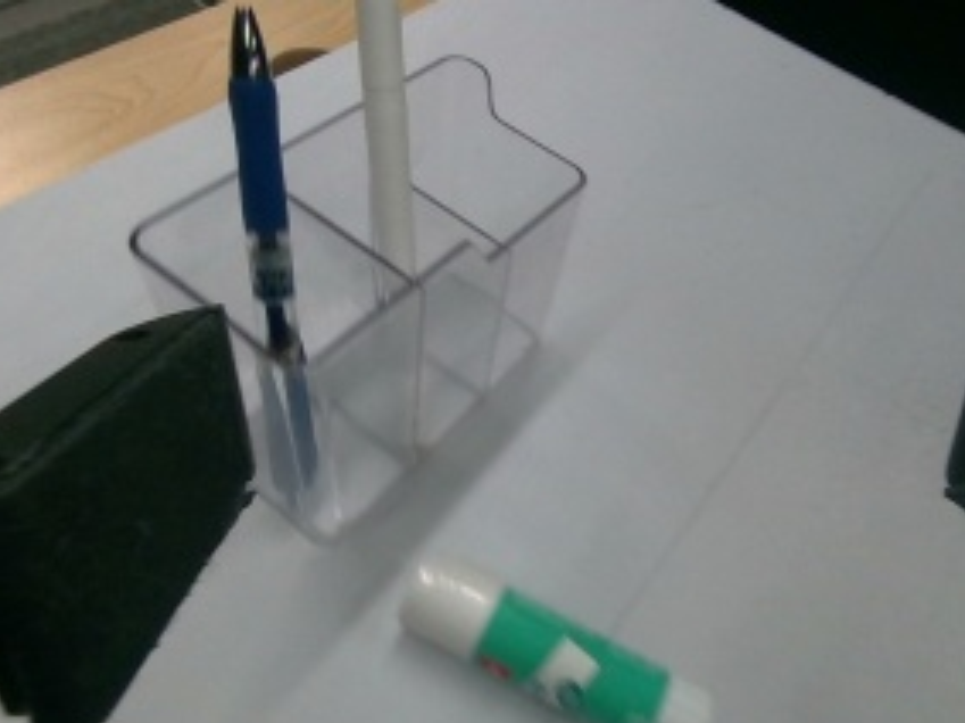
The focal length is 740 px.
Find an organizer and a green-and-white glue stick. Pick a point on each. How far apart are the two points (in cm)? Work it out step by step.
Organizer: at (421, 332), depth: about 20.4 cm
Green-and-white glue stick: at (465, 612), depth: about 22.0 cm
Offset in the image plane: about 8.2 cm
Depth offset = 22.0 - 20.4 = 1.6 cm
Total distance = sqrt(offset in the image plane^2 + depth offset^2) = sqrt(8.2^2 + 1.6^2) = 8.4 cm
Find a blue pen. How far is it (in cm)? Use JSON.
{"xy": [250, 86], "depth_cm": 18.2}
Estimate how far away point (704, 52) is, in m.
0.471
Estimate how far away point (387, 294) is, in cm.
21.3
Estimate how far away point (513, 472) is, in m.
0.277
